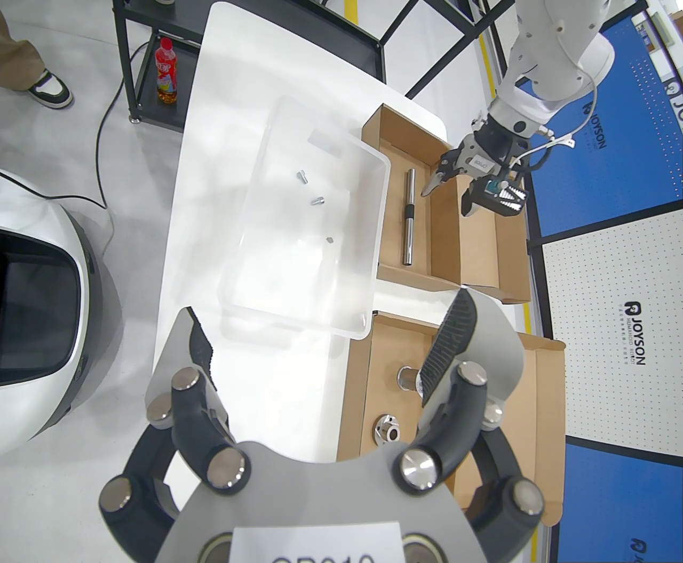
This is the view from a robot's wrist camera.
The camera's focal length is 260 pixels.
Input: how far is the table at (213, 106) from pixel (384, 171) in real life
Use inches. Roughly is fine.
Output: 11 in.
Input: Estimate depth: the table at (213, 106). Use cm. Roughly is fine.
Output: 36 cm.
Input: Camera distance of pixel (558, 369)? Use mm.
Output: 492 mm.
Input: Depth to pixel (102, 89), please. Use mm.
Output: 833 mm.
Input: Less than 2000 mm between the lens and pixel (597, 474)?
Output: Yes.
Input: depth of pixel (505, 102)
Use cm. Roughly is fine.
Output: 33 cm.
